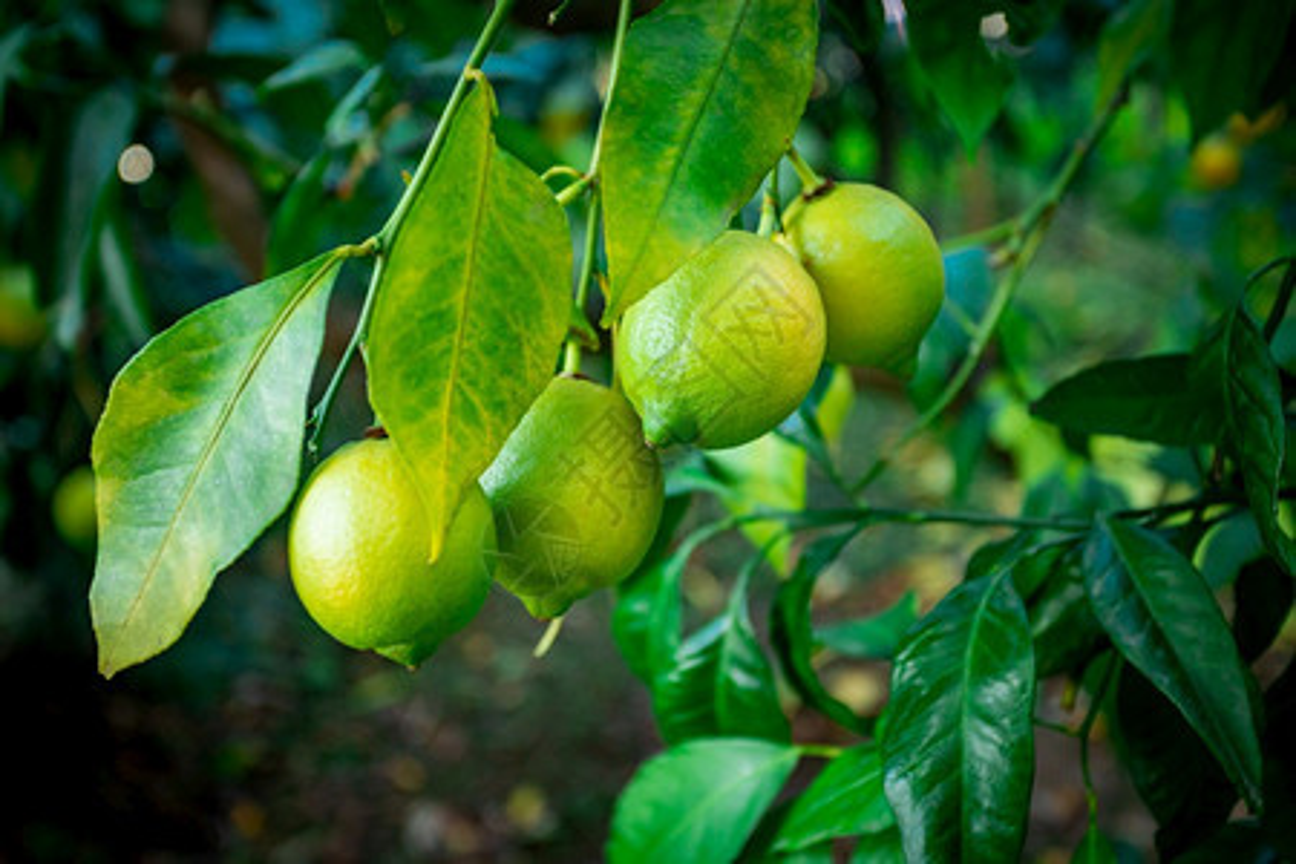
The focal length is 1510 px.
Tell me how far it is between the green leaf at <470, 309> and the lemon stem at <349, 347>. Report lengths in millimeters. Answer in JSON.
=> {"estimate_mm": 37}
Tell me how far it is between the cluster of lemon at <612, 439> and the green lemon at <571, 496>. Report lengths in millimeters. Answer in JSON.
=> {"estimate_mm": 28}
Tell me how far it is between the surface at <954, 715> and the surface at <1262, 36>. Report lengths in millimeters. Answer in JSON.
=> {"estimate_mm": 382}
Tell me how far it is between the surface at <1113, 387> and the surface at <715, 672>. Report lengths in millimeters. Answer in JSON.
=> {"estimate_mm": 213}
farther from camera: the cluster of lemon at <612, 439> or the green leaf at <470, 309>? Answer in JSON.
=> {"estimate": "cluster of lemon"}
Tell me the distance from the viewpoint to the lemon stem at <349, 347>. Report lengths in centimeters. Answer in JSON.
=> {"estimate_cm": 41.8}
